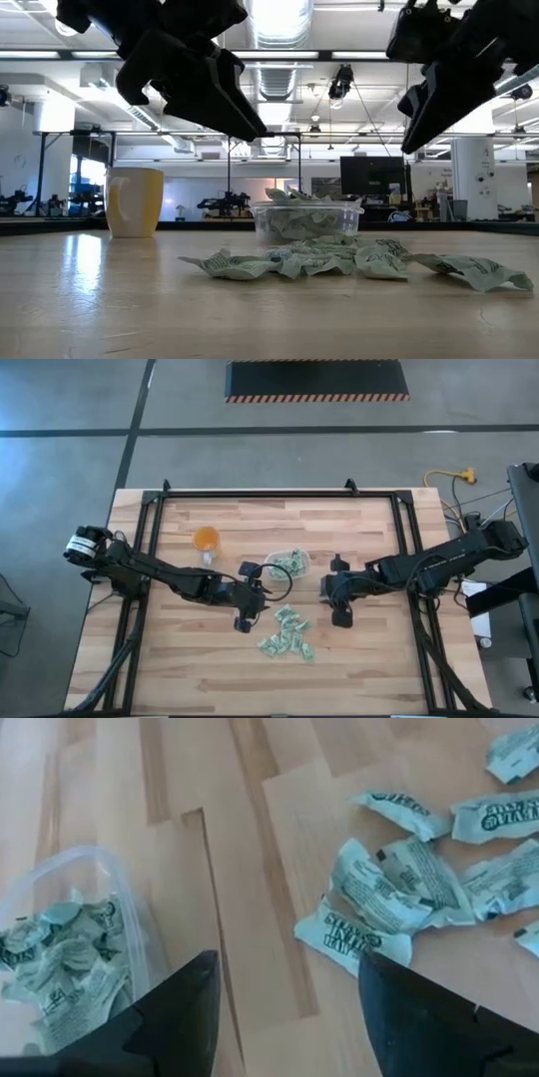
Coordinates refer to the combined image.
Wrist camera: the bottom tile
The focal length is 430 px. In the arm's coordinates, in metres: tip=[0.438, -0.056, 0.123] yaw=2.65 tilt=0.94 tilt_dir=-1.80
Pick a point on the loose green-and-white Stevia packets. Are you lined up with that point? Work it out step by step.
Loose green-and-white Stevia packets: at (518, 813)
Going straight down, the gripper lands at: (354, 1052)
Gap right in the image ≈ 0.094 m
Gap up in the image ≈ 0.102 m
Image right, in the arm's axes = (cos(yaw), sin(yaw)) = (cos(2.65), sin(2.65)) = (-0.882, 0.472)
Image up, in the arm's axes = (-sin(yaw), cos(yaw)) = (-0.472, -0.882)
Move = gap right * image right + gap up * image up = 0.094 * (-0.882, 0.472) + 0.102 * (-0.472, -0.882) = (-0.131, -0.046) m
New position = tip + move = (0.438, -0.056) + (-0.131, -0.046) = (0.307, -0.102) m
Distance to move = sqrt((-0.131)^2 + (-0.046)^2) = 0.139 m
Lined up (within 0.02 m)? 0.139 >= 0.02, so no
